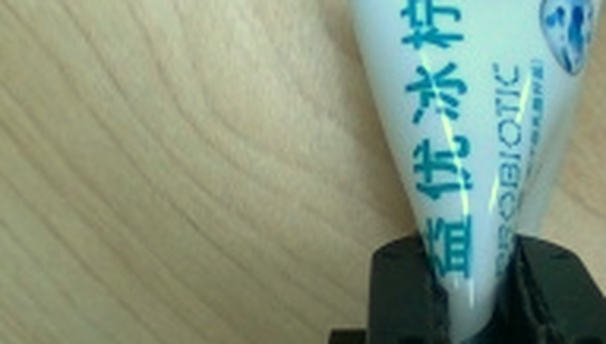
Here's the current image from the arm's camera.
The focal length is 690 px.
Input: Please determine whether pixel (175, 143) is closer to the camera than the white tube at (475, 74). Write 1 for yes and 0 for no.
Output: 0
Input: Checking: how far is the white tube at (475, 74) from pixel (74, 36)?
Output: 7.9 centimetres
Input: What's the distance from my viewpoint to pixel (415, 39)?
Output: 8.3 centimetres
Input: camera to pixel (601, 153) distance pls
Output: 12.5 centimetres
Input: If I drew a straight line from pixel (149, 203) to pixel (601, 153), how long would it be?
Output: 8.4 centimetres
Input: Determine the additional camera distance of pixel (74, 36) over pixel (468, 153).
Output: 4.9 centimetres
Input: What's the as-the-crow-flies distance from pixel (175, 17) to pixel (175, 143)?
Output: 2.3 centimetres
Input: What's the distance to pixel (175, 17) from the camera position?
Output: 13.1 centimetres
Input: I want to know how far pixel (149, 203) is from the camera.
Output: 12.7 centimetres
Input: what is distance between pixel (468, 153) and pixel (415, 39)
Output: 1.5 centimetres
